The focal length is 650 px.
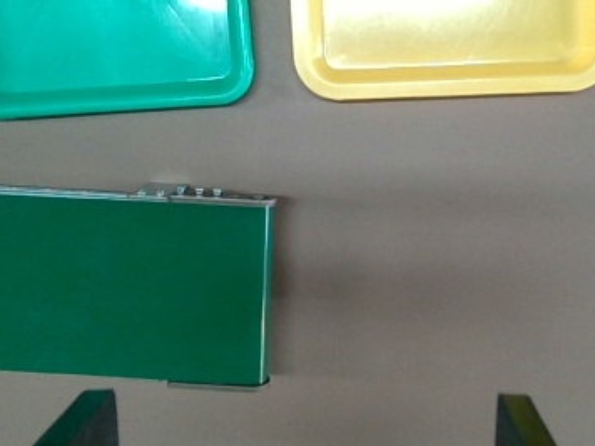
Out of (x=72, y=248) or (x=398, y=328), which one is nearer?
(x=72, y=248)

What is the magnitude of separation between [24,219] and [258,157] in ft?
0.63

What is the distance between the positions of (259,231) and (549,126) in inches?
10.33

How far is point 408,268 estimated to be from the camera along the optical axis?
57.8 centimetres

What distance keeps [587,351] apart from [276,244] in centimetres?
30.0

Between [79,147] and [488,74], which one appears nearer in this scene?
[488,74]

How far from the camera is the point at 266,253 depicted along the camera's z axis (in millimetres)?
525

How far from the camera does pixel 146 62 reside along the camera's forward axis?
22.04 inches

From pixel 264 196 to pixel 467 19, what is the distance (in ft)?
0.76

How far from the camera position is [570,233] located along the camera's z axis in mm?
556

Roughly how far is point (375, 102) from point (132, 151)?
0.22 meters

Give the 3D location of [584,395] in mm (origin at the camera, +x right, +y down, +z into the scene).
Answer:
(266, 160, 589)

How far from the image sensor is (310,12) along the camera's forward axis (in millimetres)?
525

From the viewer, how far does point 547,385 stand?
590 mm

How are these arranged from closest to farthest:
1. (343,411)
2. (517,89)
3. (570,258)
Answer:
1. (517,89)
2. (570,258)
3. (343,411)

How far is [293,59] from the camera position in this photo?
546 millimetres

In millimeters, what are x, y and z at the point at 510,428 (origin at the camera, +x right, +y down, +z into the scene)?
(44, 42, 132)

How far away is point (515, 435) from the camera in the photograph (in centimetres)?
12.9

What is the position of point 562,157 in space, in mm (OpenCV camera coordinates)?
(231, -56, 542)

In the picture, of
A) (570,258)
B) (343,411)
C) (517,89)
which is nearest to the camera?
(517,89)

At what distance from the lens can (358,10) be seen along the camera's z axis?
533mm

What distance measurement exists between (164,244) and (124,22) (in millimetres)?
195

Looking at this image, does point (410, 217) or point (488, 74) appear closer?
point (488, 74)
